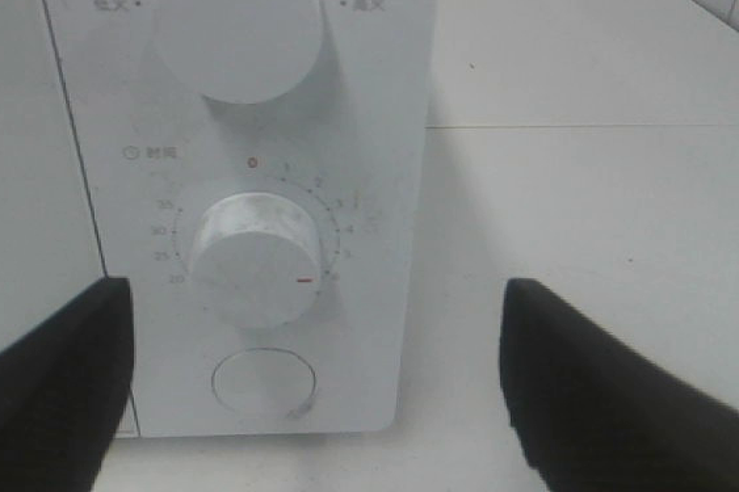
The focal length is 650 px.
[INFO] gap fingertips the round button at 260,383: 12.0 centimeters.
